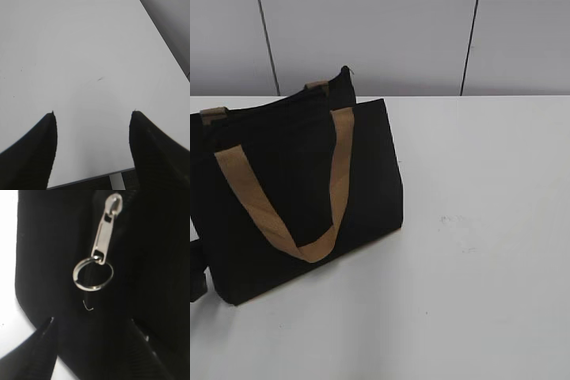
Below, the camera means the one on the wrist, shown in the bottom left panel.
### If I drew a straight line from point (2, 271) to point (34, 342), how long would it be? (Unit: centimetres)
16 cm

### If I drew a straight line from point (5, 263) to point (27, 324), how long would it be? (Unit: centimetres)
9 cm

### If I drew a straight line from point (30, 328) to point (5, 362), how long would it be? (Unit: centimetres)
11 cm

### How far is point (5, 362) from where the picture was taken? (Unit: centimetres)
7 cm

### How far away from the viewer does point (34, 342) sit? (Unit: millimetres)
87 mm

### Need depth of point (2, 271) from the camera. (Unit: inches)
9 in

